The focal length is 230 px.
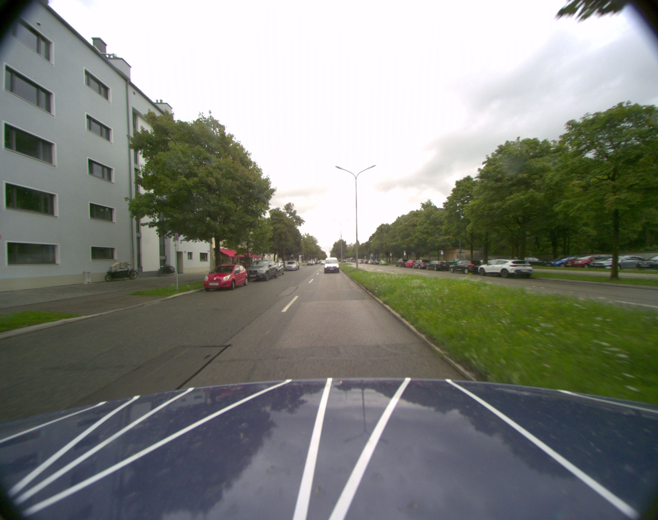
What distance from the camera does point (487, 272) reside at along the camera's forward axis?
20288mm

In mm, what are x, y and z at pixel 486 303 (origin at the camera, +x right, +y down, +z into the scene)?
(4367, 1133, 6457)

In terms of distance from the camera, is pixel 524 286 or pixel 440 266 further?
pixel 440 266

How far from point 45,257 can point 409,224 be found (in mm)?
44657

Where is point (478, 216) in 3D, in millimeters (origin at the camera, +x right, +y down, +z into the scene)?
(15704, -4822, 24492)

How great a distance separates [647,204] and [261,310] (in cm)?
1932

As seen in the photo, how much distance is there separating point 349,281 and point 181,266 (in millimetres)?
19210

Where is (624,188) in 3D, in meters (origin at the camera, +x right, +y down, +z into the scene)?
(15.41, -3.91, 12.12)

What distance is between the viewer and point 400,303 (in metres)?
6.76

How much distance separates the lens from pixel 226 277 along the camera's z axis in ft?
42.7

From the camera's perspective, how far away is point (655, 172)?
11.2 m

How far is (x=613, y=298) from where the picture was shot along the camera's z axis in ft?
33.0

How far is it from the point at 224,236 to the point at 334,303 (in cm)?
1187

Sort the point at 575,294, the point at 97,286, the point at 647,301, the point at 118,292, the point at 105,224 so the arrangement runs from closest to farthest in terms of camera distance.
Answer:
the point at 647,301, the point at 575,294, the point at 118,292, the point at 97,286, the point at 105,224

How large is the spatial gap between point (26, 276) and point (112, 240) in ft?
17.5

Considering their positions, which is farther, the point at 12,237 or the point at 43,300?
the point at 12,237

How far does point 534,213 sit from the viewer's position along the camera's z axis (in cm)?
1839

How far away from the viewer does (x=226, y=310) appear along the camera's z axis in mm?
8201

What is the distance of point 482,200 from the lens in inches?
797

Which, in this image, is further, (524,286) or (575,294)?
(524,286)

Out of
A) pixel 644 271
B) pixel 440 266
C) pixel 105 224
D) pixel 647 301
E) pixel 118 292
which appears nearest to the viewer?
pixel 647 301

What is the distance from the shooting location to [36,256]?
13.7 metres

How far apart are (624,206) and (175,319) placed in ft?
68.2
